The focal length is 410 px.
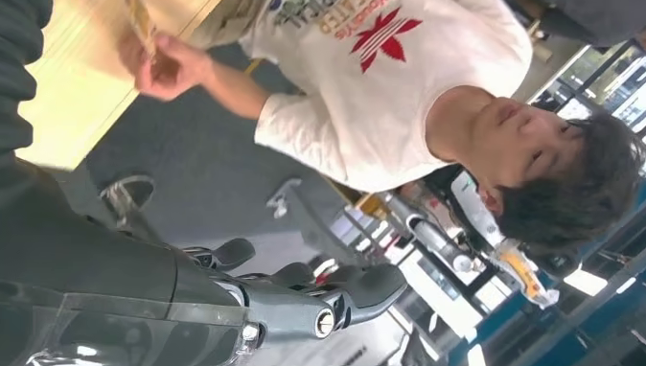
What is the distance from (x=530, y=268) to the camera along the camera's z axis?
1.823 m

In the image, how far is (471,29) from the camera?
727 mm

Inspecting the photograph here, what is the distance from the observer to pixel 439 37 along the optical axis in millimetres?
729

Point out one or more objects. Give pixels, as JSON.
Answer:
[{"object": "card", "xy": [139, 13]}]

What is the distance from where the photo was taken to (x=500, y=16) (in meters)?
0.726

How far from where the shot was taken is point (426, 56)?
28.78 inches

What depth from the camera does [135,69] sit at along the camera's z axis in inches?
21.04
